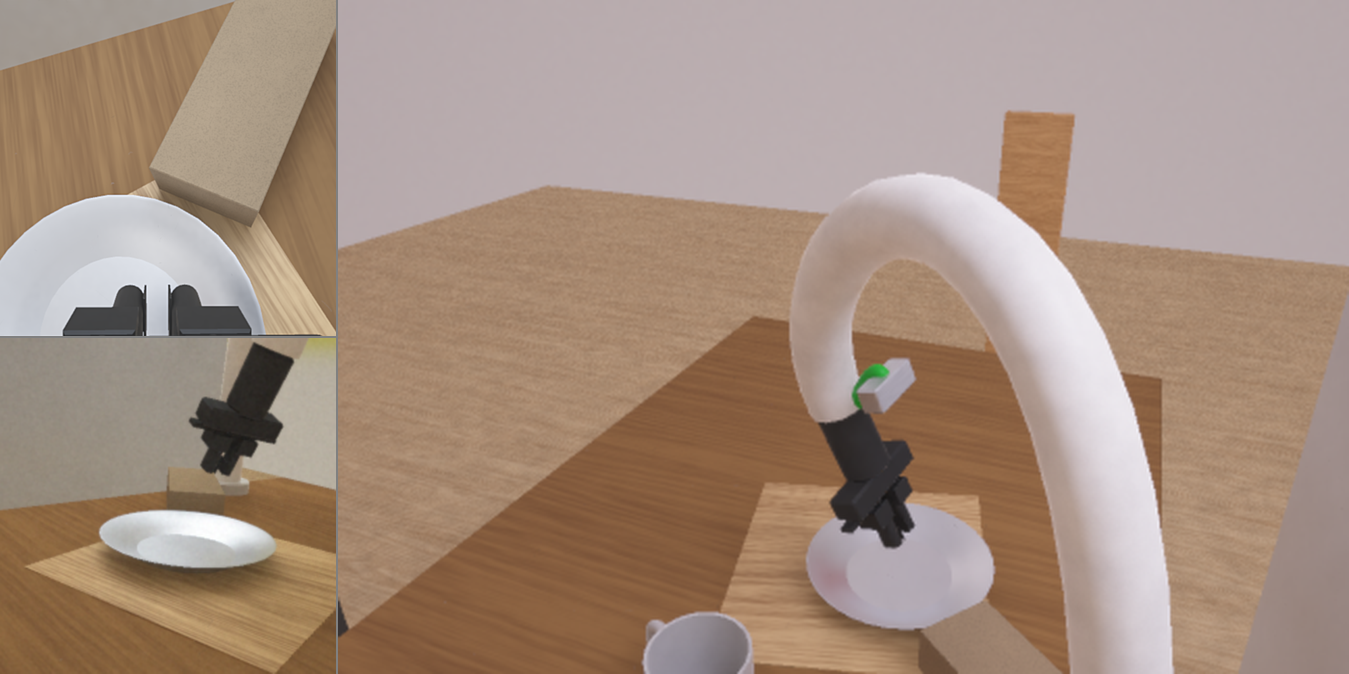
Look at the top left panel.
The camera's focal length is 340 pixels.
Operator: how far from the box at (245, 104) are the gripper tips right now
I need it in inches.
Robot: 6.0 in
